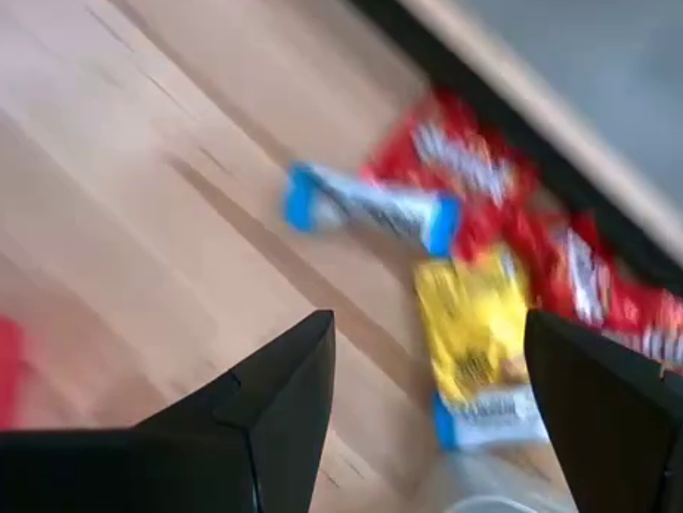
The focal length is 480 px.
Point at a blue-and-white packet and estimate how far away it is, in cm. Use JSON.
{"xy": [370, 207], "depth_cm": 25.7}
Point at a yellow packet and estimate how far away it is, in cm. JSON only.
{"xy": [475, 324], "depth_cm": 25.9}
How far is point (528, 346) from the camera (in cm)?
10.4
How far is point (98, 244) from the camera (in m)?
0.27
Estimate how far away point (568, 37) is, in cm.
102.7
